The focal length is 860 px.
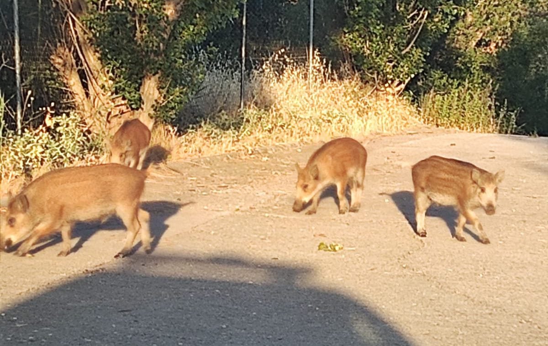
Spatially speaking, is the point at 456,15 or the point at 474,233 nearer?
the point at 474,233

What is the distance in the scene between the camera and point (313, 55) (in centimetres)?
2183

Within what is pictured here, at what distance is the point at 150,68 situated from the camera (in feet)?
43.3

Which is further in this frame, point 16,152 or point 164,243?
point 16,152

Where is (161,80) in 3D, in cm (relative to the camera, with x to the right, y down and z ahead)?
(-175, -144, 1341)

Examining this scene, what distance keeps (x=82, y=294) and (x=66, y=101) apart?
777 centimetres

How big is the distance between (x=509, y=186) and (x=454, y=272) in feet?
16.4

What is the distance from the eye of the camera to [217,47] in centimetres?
2272

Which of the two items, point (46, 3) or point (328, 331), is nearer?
point (328, 331)

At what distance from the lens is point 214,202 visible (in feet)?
35.4

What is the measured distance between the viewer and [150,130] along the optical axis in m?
13.2

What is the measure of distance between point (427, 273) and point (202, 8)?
704cm

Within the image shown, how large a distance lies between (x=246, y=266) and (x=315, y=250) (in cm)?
93

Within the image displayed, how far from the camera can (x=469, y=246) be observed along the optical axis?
8.86 m

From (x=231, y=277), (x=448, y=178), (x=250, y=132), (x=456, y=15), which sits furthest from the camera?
(x=456, y=15)

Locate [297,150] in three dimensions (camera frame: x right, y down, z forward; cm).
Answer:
(43, -40, 1570)

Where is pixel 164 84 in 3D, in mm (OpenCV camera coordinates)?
(-1711, -1383, 13414)

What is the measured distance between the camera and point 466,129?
22094 millimetres

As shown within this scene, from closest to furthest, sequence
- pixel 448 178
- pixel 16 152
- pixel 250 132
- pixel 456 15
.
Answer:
pixel 448 178, pixel 16 152, pixel 250 132, pixel 456 15

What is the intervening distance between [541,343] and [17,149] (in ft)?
24.6

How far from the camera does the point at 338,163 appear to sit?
10.4 m

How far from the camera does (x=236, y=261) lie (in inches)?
313

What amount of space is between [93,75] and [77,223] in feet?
15.5
